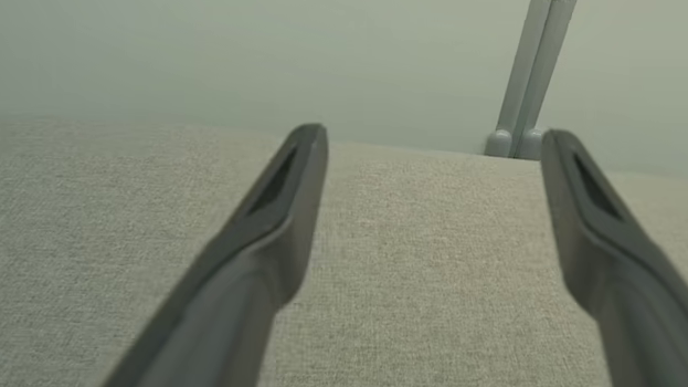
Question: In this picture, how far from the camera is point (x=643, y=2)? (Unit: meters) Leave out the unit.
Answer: 0.708

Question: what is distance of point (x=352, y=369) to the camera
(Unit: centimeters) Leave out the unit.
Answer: 27.3

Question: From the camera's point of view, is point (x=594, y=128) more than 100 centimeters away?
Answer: Nope.

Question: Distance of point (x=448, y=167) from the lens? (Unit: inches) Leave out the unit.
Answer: 17.7

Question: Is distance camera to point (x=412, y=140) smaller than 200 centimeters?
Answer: Yep.

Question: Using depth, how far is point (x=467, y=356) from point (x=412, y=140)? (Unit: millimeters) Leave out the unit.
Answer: 573

